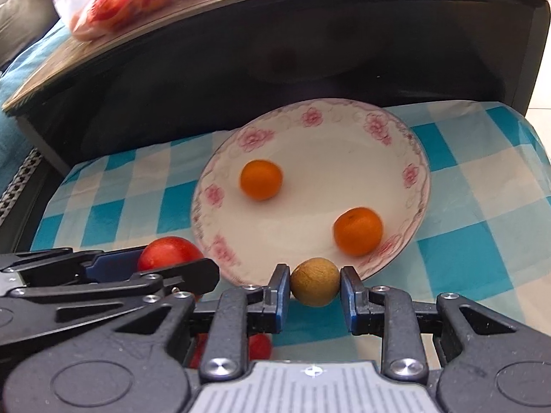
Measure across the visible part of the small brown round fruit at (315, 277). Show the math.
Physical size ≈ 2.2 cm
Edges: (315, 257), (315, 306)
Size in the image = 306 - 257 = 49 px
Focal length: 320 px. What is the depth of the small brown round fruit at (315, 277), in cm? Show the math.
Depth = focal length * physical size / size in the image = 320 * 2.2 / 49 = 14.4 cm
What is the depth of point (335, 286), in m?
0.133
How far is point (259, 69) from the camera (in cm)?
26.9
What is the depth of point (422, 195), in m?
0.201
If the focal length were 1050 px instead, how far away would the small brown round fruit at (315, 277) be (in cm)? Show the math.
Depth = focal length * physical size / size in the image = 1050 * 2.2 / 49 = 47.1 cm
